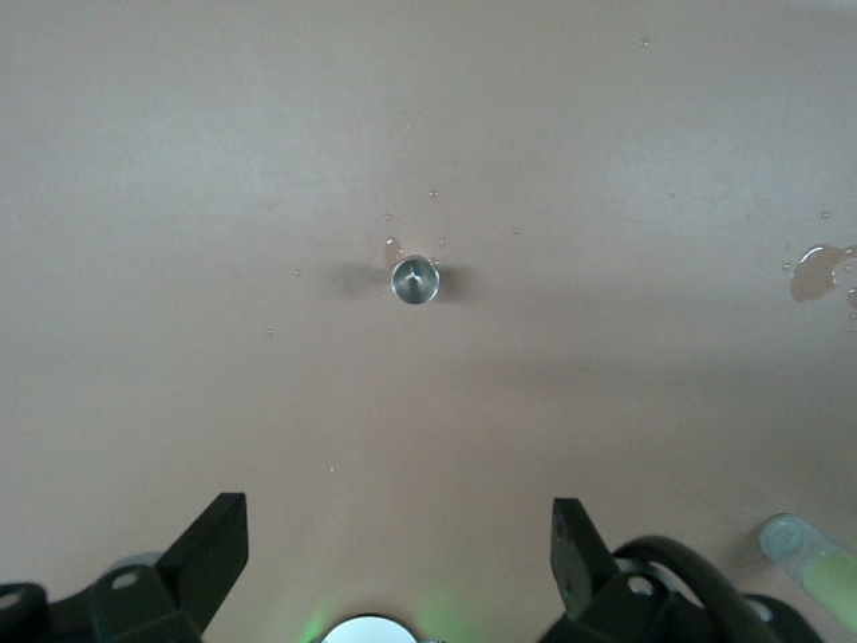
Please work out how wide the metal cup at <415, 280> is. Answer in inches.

1.9 in or so.

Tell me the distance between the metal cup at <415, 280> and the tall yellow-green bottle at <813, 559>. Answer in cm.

The distance is about 62.6 cm.

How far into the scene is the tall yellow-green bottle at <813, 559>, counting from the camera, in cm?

Around 66.1 cm.

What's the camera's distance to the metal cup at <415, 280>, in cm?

I'd estimate 53.4 cm.

